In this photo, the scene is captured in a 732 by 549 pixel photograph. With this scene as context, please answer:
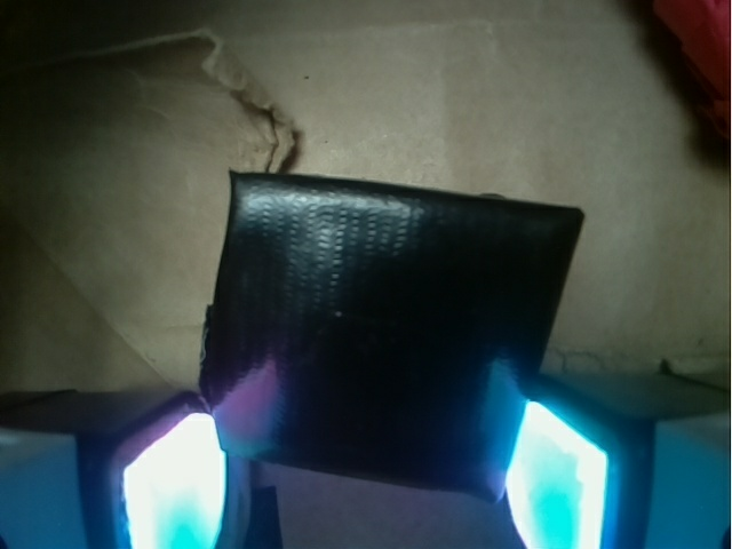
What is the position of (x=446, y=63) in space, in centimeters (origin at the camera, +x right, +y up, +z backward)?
(1.9, 4.2, -7.2)

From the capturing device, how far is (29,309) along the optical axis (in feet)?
0.270

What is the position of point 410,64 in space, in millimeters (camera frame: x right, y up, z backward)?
(12, 43, -73)

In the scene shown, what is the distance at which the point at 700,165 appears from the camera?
0.065 m

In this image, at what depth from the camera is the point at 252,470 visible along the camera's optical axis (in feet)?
0.260

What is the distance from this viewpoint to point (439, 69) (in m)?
0.072

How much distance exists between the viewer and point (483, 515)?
72 millimetres

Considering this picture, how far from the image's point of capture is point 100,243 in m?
0.080

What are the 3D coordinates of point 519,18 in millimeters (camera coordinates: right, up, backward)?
(34, 51, -70)

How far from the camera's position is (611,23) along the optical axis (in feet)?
0.221

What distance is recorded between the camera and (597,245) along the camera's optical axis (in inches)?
2.68

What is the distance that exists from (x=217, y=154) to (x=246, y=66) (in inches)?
0.78

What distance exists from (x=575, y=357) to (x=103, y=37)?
12.2cm

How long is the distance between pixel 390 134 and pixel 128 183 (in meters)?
0.056

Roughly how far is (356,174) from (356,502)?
0.218 ft

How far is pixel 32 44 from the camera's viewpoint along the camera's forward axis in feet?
0.271

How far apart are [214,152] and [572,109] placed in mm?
71

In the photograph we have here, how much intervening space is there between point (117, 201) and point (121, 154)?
10 mm
